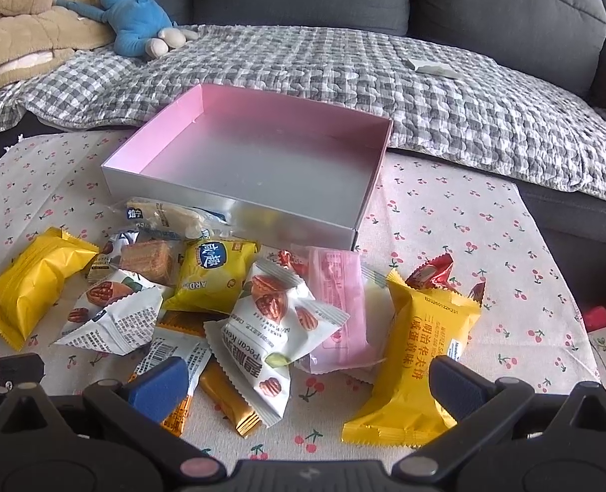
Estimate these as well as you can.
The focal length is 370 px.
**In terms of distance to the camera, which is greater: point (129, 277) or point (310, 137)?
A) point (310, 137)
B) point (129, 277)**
A

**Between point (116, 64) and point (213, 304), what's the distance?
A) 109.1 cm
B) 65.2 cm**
B

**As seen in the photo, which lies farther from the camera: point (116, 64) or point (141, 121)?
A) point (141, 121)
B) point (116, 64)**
B

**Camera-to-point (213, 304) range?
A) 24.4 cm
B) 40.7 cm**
A

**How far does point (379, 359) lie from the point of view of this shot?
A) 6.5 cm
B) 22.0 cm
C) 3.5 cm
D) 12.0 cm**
B

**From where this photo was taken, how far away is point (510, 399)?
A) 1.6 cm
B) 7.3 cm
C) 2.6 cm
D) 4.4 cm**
B

